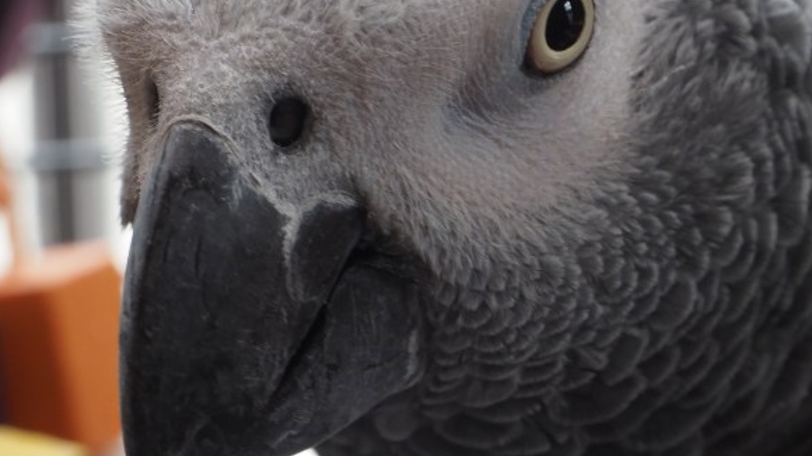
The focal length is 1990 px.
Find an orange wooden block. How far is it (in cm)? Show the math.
Pixel: (52, 340)
Edges: (21, 265), (97, 449)
Size in the image = √((97 − 21)² + (449 − 265)²) = 199 px
True size ≈ 3.2 cm
Distance from the camera = focal length × true size ÷ size in the image = 1990 × 3.2 ÷ 199 = 32.0 cm
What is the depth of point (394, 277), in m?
0.204
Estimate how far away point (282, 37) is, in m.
0.194
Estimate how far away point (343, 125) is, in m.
0.196
